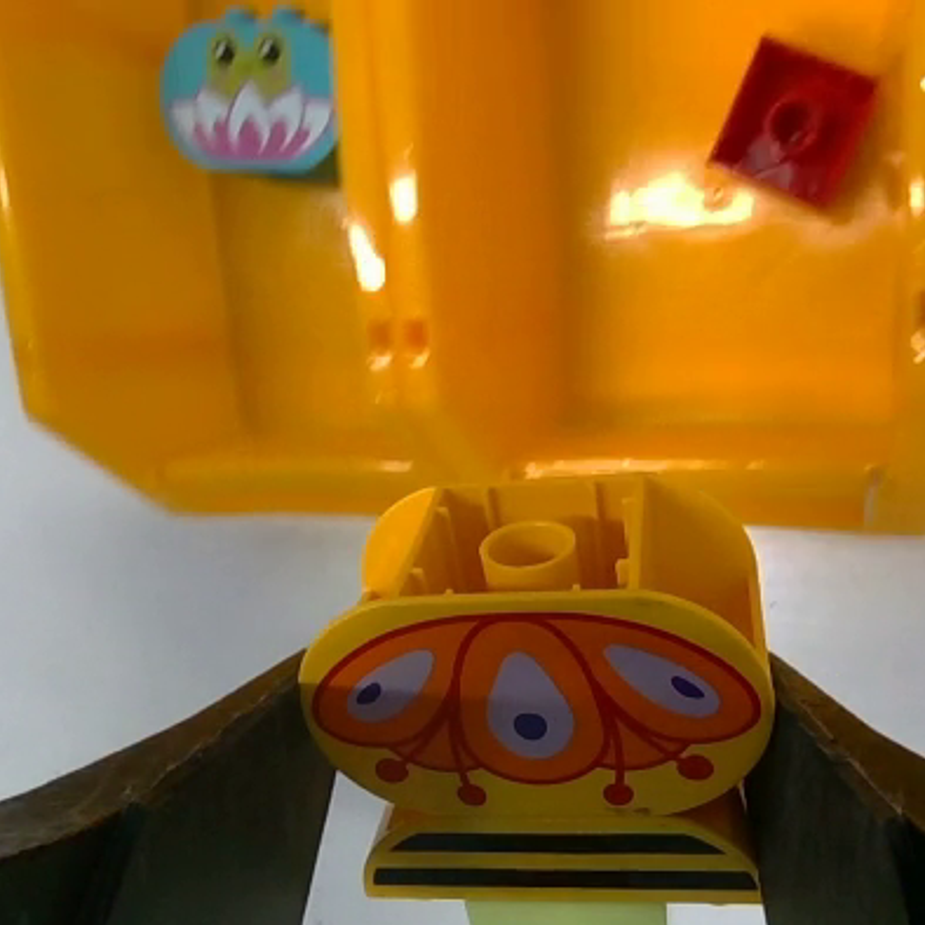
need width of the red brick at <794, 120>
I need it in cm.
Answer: 3.2
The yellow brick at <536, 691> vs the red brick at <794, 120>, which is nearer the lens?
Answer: yellow brick
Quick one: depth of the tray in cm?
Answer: 29.1
